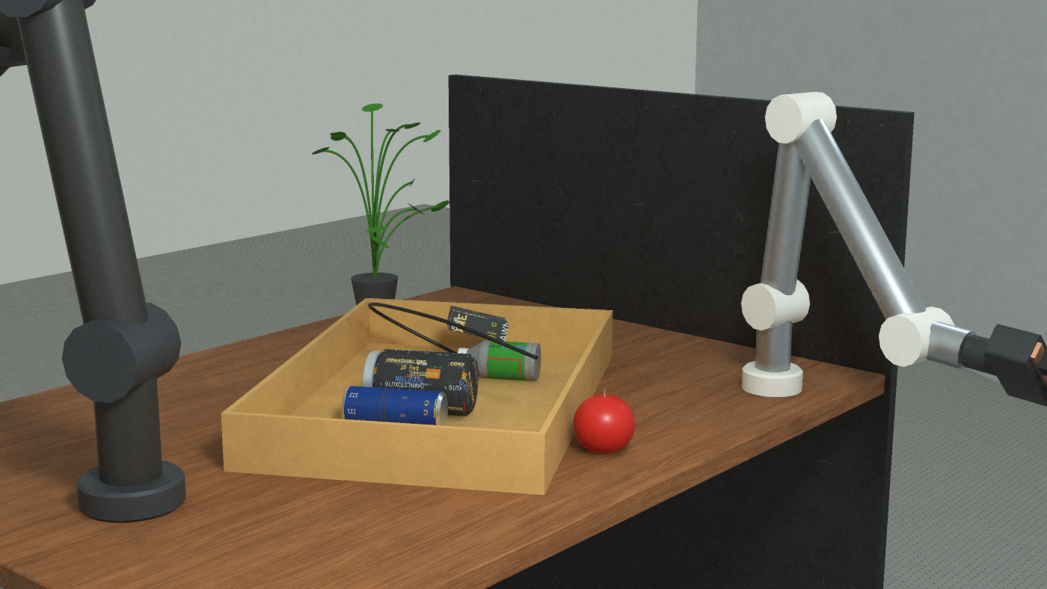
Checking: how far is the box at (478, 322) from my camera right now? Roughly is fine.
roughly 2.2 m
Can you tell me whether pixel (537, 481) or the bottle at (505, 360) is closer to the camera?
pixel (537, 481)
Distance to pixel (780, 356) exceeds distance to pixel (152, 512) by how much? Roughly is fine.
roughly 0.4 m
